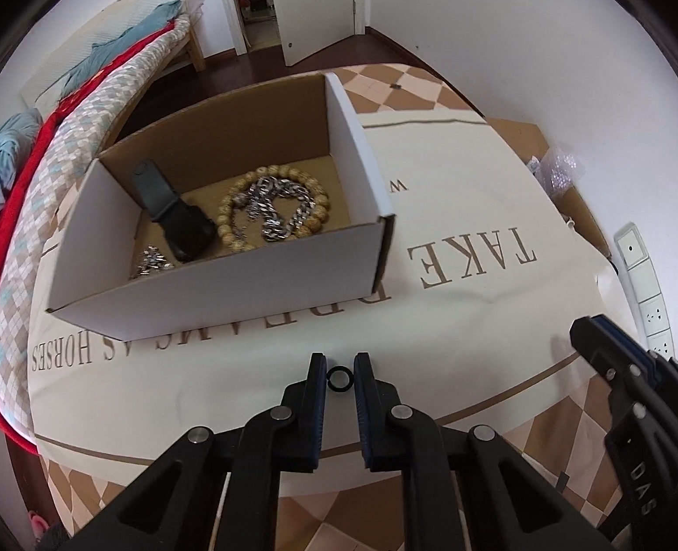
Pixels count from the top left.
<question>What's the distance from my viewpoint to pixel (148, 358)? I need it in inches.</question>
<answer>~5.4in</answer>
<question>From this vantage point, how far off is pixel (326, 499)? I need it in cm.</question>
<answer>~10.4cm</answer>
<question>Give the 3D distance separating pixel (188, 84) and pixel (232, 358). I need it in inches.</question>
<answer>~76.4in</answer>
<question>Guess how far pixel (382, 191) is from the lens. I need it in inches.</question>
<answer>~3.4in</answer>
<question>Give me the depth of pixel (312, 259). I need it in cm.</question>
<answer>~9.7cm</answer>
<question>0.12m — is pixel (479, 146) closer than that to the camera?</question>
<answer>no</answer>
